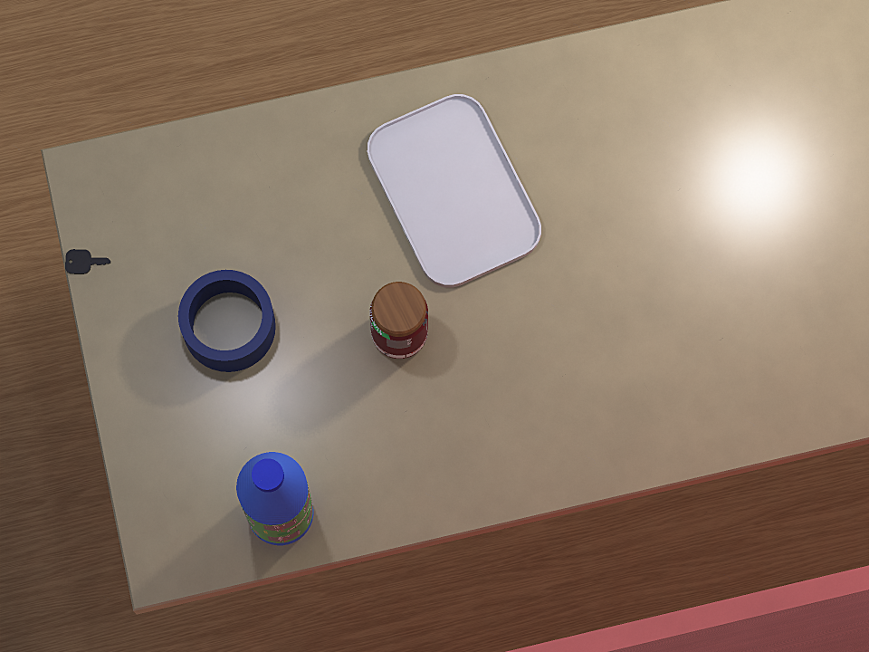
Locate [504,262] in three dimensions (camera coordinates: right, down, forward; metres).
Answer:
(0.074, -0.068, 2.308)

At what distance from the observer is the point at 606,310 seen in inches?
90.79

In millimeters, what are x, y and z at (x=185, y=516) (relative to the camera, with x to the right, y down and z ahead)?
(-257, 197, 2244)

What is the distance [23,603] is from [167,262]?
773 millimetres

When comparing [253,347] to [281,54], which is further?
[281,54]

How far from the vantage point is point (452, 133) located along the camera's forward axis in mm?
2353

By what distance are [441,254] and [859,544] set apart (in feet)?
2.982

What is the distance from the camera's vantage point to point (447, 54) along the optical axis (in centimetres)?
310.6

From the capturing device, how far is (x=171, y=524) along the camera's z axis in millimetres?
2242

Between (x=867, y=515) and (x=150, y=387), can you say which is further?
(x=867, y=515)

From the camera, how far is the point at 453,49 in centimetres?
310.8

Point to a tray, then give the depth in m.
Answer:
(453, 190), 2.336 m

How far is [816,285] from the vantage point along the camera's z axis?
2.315m

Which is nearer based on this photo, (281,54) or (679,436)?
(679,436)

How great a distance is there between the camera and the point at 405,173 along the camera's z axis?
2.341 metres

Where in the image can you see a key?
[81,261]

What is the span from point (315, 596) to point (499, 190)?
792mm

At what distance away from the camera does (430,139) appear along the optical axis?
2351 millimetres

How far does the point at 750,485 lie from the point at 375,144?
877 mm
